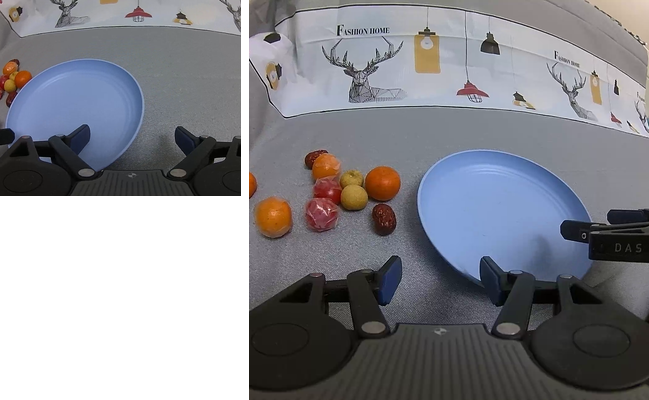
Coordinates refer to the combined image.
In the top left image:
The direct distance between the plate @ (75, 97) and point (233, 158) works out to 215 millimeters.
Point (66, 9) and point (25, 94) sit about 399 millimeters from each other.
From where the picture was taken, the plate @ (75, 97) is about 232 millimeters away.
